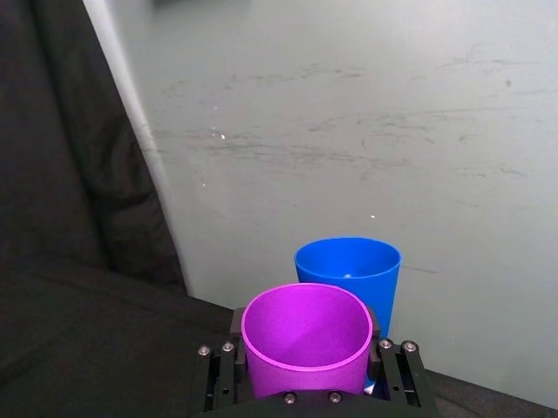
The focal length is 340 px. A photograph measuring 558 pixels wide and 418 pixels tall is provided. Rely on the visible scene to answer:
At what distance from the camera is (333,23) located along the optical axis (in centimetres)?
52.1

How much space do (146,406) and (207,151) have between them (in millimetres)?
541

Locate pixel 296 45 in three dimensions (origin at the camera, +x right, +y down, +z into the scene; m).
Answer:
(0.031, -0.271, 0.565)

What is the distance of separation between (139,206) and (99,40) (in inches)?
15.24

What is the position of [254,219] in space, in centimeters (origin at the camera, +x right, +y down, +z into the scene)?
(-5.3, 2.3, 76.4)

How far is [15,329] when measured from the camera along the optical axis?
473mm

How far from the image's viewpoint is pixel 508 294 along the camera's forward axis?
52.5 cm

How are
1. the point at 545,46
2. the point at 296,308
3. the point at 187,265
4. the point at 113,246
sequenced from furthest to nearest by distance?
the point at 187,265, the point at 113,246, the point at 545,46, the point at 296,308

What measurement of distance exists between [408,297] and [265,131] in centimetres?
40.9

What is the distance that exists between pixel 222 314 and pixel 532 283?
1.482ft

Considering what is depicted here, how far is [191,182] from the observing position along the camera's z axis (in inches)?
32.84

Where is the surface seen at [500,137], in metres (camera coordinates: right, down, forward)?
(0.298, -0.097, 0.456)

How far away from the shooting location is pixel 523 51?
16.26 inches

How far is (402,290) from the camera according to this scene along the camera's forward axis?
625 millimetres

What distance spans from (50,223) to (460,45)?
807 mm

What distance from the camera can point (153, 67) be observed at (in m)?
0.76

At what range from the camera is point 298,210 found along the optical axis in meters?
0.69

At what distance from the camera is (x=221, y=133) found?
724 mm

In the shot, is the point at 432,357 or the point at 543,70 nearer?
the point at 543,70

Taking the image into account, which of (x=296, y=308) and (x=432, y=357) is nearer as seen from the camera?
(x=296, y=308)

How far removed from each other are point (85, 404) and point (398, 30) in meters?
0.59

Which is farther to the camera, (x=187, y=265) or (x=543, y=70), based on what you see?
(x=187, y=265)

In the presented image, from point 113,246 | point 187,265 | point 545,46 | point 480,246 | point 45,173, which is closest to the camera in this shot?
point 545,46
